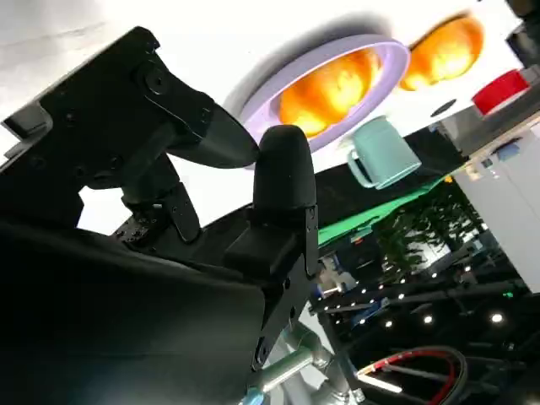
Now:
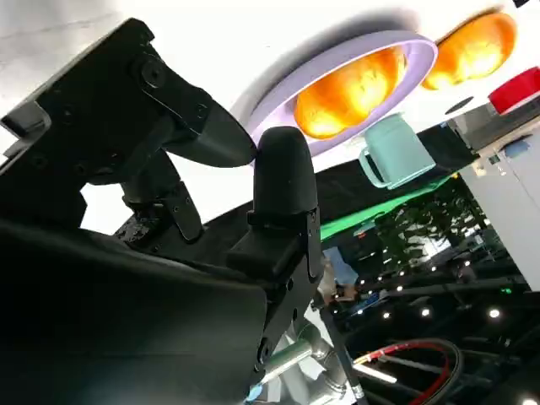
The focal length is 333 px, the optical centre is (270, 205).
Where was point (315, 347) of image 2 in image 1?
[316, 354]
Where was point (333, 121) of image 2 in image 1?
[314, 120]
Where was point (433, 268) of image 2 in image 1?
[433, 275]
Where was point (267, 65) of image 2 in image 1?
[249, 68]
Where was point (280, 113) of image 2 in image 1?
[266, 113]
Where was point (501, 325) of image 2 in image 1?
[504, 330]
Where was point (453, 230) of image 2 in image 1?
[451, 235]
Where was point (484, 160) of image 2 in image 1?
[477, 164]
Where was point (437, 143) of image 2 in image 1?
[426, 146]
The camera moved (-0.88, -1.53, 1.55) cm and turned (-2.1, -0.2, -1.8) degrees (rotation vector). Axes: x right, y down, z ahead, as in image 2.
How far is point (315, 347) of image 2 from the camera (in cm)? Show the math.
Same point in image 1: (316, 354)
Lens distortion: small
Corrected for the turn = (316, 354) rotated by (2.1, 0.2, 1.8) degrees = (312, 341)
Shift in y = 341 - 347 = -6 px, too small to triangulate
Depth by eye: about 140.7 cm
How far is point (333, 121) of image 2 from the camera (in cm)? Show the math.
Same point in image 1: (314, 120)
Lens distortion: small
Corrected for the turn = (314, 120) rotated by (2.1, 0.2, 1.8) degrees = (319, 108)
Shift in x = 319 - 333 = -14 px
Pixels from centre = 319 - 270 = 49 px
Depth = (focal length * move right - pixels from centre * move ahead) / shift = (333 * (-0.88) - 49 * 1.55) / (-14) = (-293.04 - 75.95) / (-14) = -368.99 / (-14) = 26.4 cm
